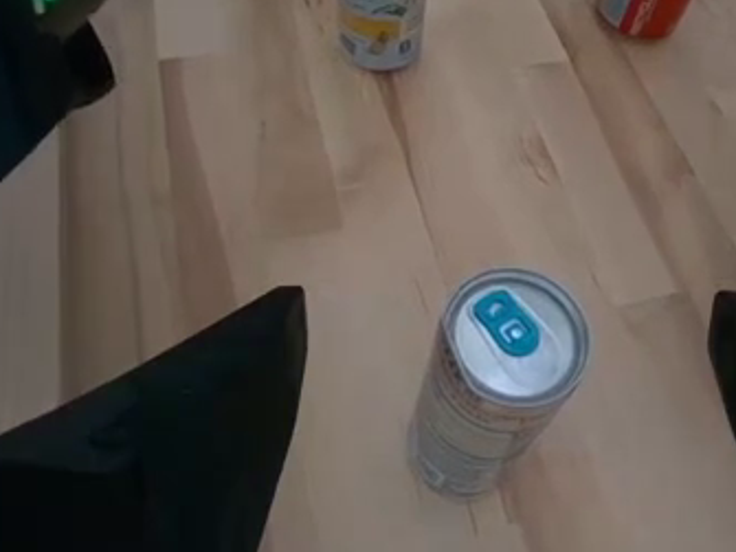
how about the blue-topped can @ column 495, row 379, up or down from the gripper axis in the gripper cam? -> Down
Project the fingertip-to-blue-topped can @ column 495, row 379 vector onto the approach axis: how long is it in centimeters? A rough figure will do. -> 10 cm
